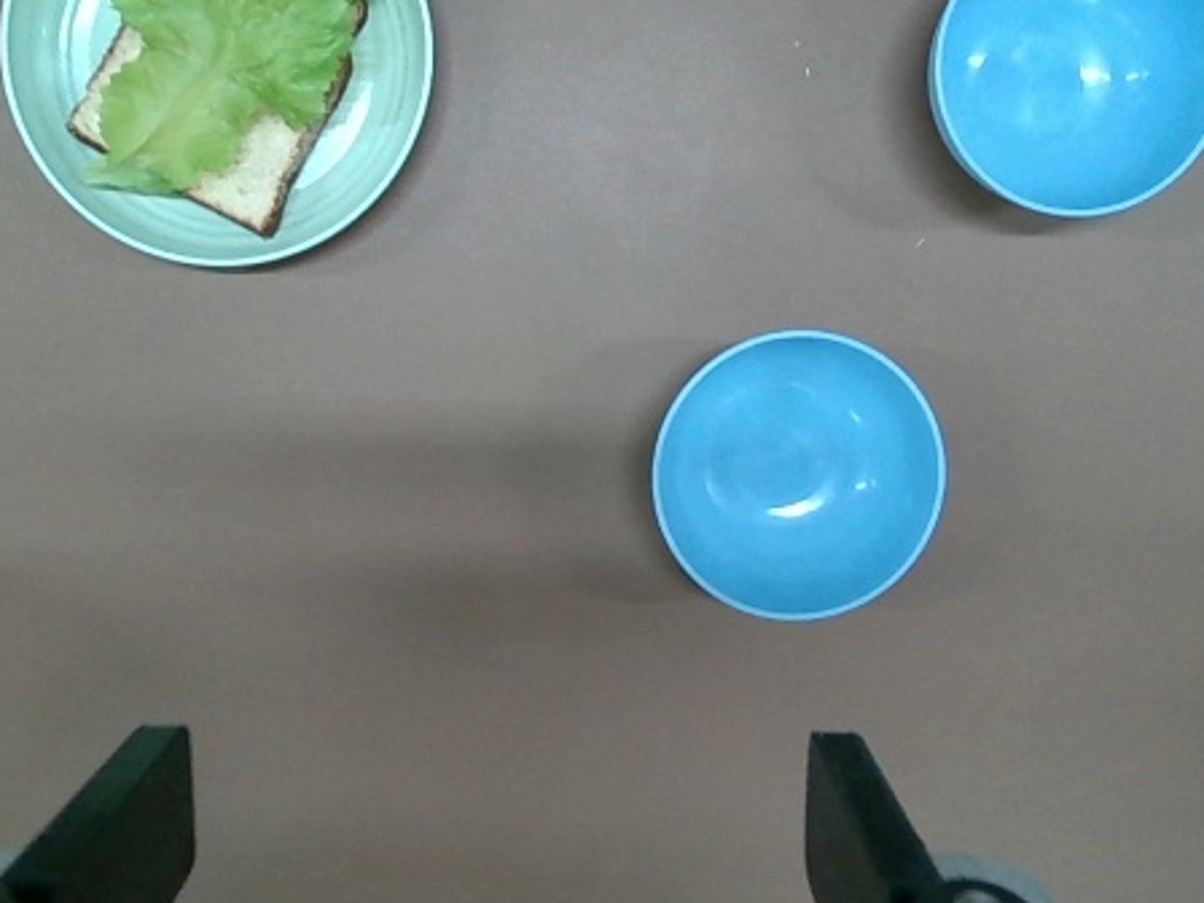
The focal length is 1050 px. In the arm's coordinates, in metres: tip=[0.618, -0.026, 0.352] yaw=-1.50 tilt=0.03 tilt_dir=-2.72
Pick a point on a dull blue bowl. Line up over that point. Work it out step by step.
Dull blue bowl: pixel (799, 477)
Spot straight below the gripper: (542, 400)
Offset right in the picture: about 0.127 m
Offset up in the picture: about -0.039 m
Picture right, in the arm's axes = (cos(yaw), sin(yaw)) = (cos(-1.50), sin(-1.50)) = (0.071, -0.997)
Picture up, in the arm's axes = (-sin(yaw), cos(yaw)) = (0.997, 0.071)
Move = offset right * picture right + offset up * picture up = 0.127 * (0.071, -0.997) + (-0.039) * (0.997, 0.071) = (-0.030, -0.129) m
Goal = tip + move = (0.618, -0.026) + (-0.030, -0.129) = (0.588, -0.155) m
Distance to move = sqrt((-0.030)^2 + (-0.129)^2) = 0.132 m
Already lined up (within 0.02 m)? 0.132 >= 0.02, so no
